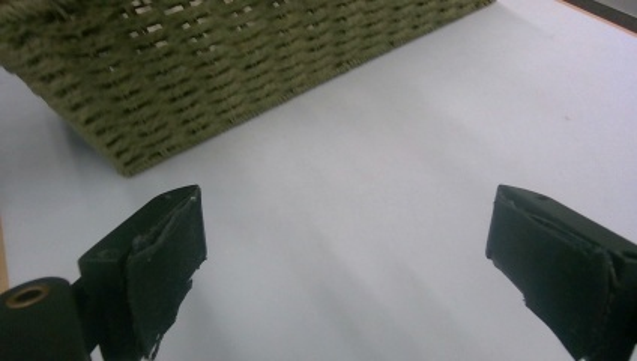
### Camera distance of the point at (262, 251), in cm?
19.6 cm

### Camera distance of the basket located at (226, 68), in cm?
20.9 cm

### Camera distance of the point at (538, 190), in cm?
20.9 cm

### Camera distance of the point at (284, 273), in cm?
18.9 cm

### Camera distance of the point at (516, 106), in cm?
24.7 cm

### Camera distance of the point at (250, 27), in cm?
19.9 cm

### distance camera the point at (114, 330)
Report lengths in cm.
6.2 cm

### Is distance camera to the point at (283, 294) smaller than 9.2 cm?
no

